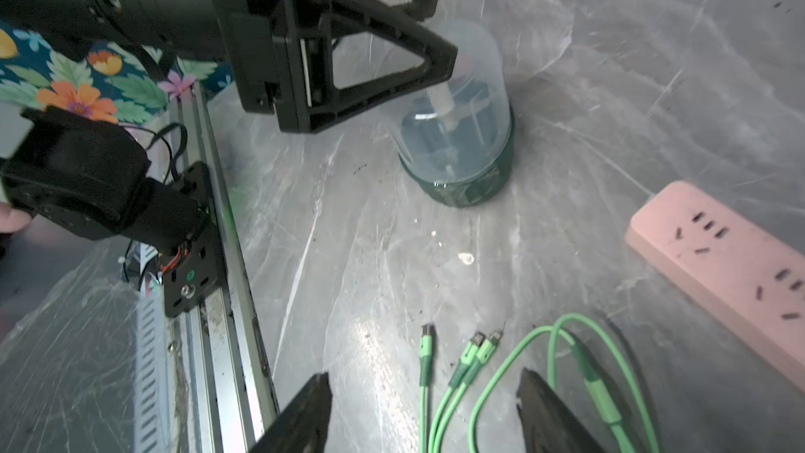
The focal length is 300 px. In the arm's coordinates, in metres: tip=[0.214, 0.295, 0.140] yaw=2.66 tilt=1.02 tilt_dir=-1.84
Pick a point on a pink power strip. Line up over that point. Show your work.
Pink power strip: at (748, 277)
Spot straight below the gripper: (479, 397)
Error right in the picture ≈ 0.150 m
Error up in the picture ≈ 0.051 m
Picture right, in the arm's axes = (cos(yaw), sin(yaw)) = (cos(2.66), sin(2.66)) = (-0.886, 0.463)
Picture up, in the arm's axes = (-sin(yaw), cos(yaw)) = (-0.463, -0.886)
Move = error right * picture right + error up * picture up = 0.150 * (-0.886, 0.463) + 0.051 * (-0.463, -0.886) = (-0.157, 0.024) m
New position = tip + move = (0.214, 0.295) + (-0.157, 0.024) = (0.057, 0.319) m
Length of the move = sqrt((-0.157)^2 + 0.024^2) = 0.159 m
Lined up before moving (within 0.02 m)? 0.159 >= 0.02, so no
